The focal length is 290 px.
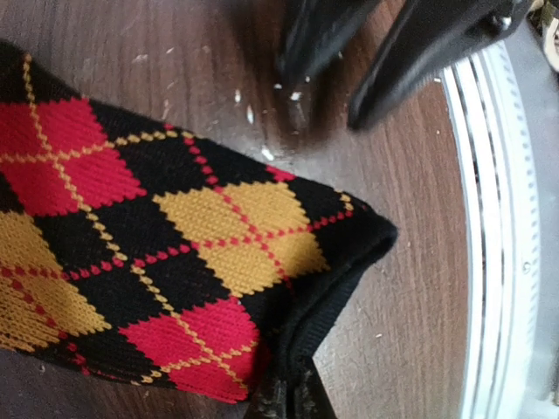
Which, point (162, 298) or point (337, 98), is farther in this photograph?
point (337, 98)

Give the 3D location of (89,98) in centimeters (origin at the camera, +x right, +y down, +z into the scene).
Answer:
(-6.1, -3.7, 7.2)

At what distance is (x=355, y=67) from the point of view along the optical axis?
113 millimetres

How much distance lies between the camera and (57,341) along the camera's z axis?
0.064 metres

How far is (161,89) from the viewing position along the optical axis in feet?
0.267

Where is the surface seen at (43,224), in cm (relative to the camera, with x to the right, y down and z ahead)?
(-7.0, 0.2, 6.4)

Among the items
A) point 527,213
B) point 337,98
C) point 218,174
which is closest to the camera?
point 218,174

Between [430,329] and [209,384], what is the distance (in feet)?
0.364

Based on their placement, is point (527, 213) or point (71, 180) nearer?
point (71, 180)

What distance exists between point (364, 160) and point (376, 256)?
3.9cm

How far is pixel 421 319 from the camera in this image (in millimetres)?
128

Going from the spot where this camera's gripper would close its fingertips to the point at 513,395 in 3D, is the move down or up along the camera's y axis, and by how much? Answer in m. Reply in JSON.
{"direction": "down", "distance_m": 0.123}

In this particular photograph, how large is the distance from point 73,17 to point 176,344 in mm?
115

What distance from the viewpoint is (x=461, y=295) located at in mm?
144

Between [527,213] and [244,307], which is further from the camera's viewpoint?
[527,213]

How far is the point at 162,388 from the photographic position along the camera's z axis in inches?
3.16

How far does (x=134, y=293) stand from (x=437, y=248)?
13.2 centimetres

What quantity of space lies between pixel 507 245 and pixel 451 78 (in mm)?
121

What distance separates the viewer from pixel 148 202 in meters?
0.076

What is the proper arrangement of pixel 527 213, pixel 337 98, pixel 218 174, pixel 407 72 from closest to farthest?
pixel 407 72 < pixel 218 174 < pixel 337 98 < pixel 527 213

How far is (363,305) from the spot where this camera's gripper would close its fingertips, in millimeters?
40

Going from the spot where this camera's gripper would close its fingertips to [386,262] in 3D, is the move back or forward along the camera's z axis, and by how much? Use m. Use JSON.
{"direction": "forward", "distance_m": 0.025}

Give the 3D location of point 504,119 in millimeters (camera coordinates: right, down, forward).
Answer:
(163, -74, 171)

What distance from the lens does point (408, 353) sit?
12.5 centimetres

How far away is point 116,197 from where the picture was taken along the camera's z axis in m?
0.072

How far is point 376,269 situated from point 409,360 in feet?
0.183

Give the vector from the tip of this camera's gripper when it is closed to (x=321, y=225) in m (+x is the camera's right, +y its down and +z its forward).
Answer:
(0.010, -0.050, 0.002)
